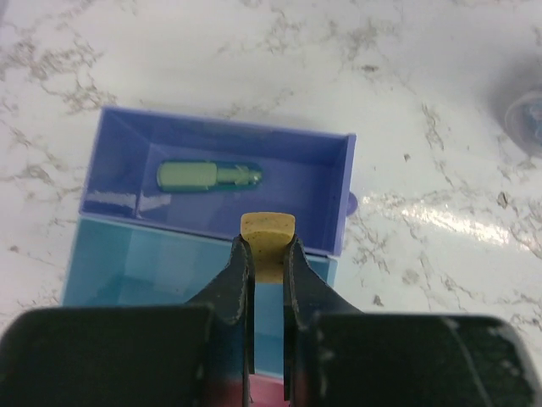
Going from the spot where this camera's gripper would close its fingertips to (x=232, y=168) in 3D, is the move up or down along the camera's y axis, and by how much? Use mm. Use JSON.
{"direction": "up", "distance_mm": 48}

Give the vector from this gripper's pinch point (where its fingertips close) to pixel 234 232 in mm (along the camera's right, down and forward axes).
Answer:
(-33, 4, 124)

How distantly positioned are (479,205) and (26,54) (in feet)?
1.379

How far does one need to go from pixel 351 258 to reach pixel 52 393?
0.829ft

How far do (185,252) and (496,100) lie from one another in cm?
28.4

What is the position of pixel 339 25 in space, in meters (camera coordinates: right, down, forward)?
(0.054, -0.154, 0.284)

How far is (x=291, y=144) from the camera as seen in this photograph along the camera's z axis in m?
0.232

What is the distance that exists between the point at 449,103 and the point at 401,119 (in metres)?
0.041

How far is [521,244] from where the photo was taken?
25.8cm

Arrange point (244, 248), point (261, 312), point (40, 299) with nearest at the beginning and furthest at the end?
point (261, 312), point (244, 248), point (40, 299)

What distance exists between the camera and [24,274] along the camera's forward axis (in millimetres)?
288

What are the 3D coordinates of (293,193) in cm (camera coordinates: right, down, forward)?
(1.4, -0.9, 27.3)

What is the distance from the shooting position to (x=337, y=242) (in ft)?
0.628

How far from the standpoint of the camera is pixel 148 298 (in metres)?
0.273

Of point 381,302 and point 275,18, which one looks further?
point 275,18

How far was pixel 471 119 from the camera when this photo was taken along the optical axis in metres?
0.269

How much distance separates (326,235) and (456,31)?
20.4cm

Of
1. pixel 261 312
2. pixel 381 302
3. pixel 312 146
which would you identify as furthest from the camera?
pixel 381 302

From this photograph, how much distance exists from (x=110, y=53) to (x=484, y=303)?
382mm

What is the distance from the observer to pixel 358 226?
269mm

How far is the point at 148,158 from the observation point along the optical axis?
284mm

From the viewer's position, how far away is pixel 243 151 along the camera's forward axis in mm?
268

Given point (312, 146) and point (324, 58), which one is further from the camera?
point (324, 58)

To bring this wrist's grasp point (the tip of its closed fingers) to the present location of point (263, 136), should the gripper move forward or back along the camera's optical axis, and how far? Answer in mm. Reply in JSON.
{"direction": "forward", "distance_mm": 76}

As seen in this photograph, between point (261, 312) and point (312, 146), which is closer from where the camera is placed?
point (261, 312)

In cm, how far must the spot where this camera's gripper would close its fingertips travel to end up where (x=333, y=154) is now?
11.4

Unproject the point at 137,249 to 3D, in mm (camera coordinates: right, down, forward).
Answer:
(-116, 38, 278)
